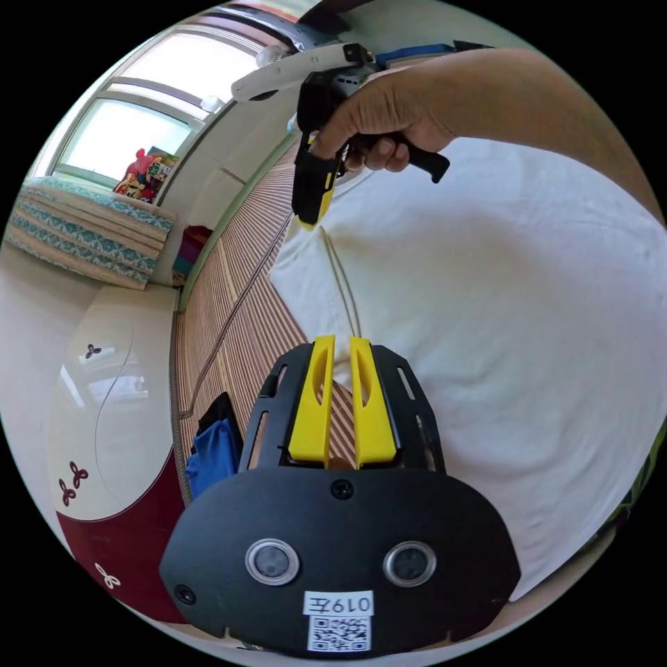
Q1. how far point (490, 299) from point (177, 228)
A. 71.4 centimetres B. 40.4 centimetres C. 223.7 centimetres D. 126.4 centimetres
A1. C

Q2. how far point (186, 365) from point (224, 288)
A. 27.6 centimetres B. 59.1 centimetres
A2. B

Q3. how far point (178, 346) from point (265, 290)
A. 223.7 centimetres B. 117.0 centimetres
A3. B

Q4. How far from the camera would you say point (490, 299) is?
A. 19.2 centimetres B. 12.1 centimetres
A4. A

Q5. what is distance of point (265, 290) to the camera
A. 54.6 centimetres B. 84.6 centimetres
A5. A

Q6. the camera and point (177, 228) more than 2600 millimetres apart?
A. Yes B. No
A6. B

